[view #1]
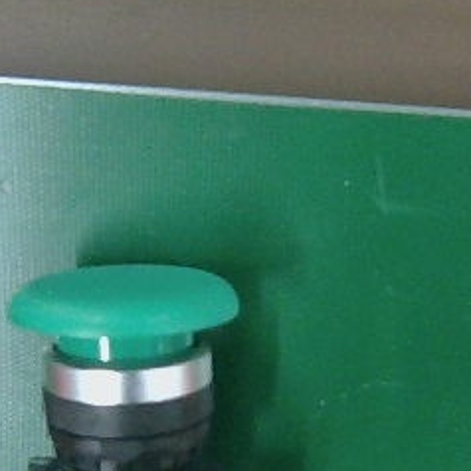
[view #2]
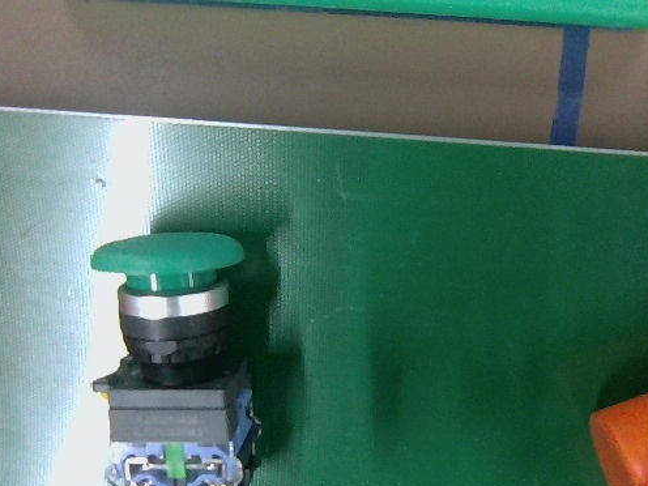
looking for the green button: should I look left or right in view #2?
left

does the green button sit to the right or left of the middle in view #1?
left

